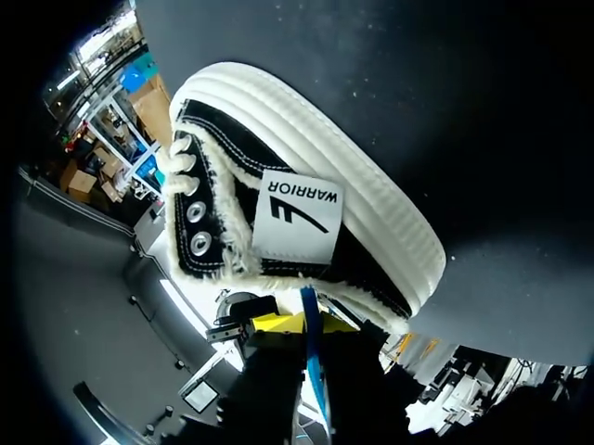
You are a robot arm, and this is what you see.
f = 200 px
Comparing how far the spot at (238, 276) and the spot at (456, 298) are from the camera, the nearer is the spot at (238, 276).
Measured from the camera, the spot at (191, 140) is 9.4 cm away.
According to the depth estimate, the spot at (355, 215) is 8.4 cm from the camera.
